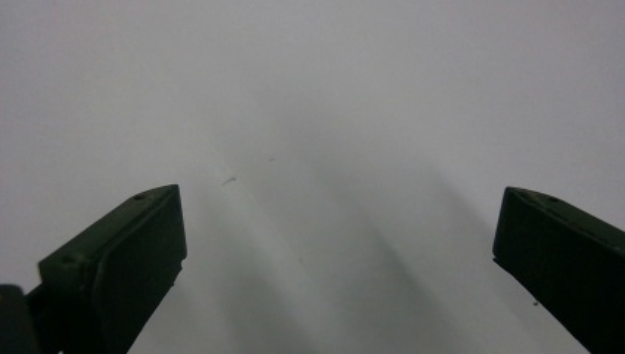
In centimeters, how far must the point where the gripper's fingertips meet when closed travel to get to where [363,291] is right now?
3.8

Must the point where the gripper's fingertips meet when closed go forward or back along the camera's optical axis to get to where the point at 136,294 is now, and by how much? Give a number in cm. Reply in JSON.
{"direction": "back", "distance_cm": 4.7}

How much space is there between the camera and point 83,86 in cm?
13.9

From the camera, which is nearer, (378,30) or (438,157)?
(438,157)

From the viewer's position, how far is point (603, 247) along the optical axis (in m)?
0.062

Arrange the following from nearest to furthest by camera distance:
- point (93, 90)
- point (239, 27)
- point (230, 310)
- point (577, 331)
point (577, 331) → point (230, 310) → point (93, 90) → point (239, 27)

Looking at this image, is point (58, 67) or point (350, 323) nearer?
point (350, 323)

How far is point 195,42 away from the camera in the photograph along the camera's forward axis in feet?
0.505

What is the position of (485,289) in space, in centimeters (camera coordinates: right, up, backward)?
(6.7, -4.4, -12.3)

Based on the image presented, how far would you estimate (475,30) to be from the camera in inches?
6.93

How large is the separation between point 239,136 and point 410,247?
8.4 cm

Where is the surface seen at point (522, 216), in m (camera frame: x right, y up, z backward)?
(0.053, -0.010, -0.080)

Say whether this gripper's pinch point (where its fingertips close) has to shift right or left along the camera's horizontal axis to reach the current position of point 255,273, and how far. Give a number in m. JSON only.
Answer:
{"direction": "left", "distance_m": 0.029}

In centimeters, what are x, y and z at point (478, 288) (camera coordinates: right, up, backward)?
(6.4, -4.3, -12.3)

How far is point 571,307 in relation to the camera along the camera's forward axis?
6.9 centimetres

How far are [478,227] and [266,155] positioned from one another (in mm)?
93

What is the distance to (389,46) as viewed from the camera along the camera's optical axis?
0.165 m

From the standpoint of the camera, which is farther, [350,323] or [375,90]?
[375,90]

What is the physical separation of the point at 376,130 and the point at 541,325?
99 millimetres

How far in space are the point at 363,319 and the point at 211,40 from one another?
0.141m

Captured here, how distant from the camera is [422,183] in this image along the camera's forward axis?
13.7 cm

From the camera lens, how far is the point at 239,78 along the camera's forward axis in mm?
148

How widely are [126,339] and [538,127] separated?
18.3 centimetres

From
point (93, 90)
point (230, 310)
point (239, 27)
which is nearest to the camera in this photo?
point (230, 310)

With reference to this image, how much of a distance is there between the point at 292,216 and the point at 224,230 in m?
0.026

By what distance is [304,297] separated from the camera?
0.116 m

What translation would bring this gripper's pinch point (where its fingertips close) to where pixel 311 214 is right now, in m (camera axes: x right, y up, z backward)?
(-0.009, -0.008, -0.015)
